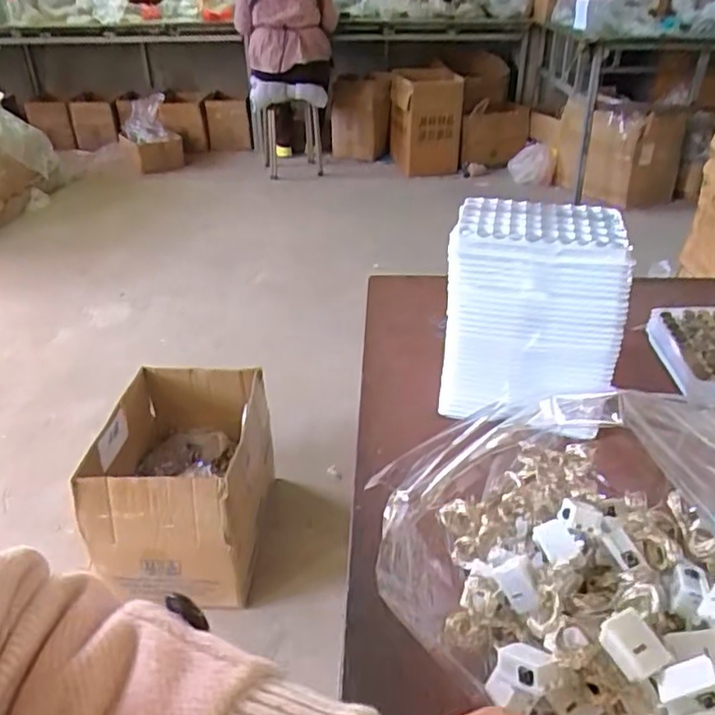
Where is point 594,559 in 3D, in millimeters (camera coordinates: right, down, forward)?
(138, 117, 369)

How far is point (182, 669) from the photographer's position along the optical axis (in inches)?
10.40

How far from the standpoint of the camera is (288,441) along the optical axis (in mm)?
1648

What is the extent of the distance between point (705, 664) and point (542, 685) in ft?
0.23

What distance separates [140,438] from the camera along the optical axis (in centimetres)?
143.1

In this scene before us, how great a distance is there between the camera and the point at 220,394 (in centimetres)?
137.6

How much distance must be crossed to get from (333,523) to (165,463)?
392mm

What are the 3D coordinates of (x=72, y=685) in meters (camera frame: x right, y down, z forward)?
(-0.116, 0.133, 0.257)

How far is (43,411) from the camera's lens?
175.4cm

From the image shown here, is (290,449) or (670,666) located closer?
(670,666)

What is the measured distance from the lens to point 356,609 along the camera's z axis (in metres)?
0.39

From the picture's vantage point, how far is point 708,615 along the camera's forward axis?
0.30 m

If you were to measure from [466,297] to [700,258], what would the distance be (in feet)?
3.83

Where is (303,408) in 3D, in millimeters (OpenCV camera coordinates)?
(-147, 138, 1738)

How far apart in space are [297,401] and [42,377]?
777mm

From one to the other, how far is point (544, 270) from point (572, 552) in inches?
8.08

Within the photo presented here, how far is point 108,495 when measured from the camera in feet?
3.57

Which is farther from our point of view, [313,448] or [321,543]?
[313,448]

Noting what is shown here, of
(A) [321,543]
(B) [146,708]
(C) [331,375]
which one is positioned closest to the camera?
(B) [146,708]

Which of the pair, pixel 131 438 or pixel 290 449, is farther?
pixel 290 449

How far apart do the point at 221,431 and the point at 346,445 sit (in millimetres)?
316

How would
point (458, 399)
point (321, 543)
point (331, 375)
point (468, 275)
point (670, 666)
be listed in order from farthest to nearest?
point (331, 375) → point (321, 543) → point (458, 399) → point (468, 275) → point (670, 666)

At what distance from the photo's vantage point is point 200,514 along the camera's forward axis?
109.3cm
